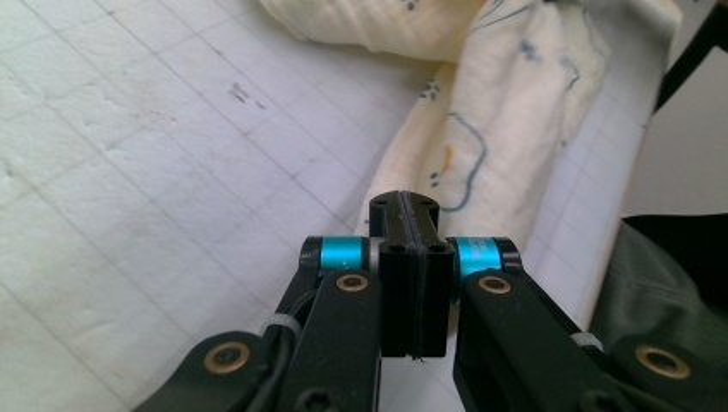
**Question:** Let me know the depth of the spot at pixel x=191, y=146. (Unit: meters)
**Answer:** 0.128 meters

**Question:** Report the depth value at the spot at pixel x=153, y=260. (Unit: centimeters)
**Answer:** 10.8 centimeters

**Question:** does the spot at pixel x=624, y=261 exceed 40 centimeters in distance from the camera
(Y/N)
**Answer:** N

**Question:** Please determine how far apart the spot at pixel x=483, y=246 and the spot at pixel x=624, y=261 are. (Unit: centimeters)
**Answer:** 25.6 centimeters

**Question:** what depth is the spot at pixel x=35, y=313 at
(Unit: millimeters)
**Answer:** 94 millimeters

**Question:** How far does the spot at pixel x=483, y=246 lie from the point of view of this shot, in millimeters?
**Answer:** 85 millimeters

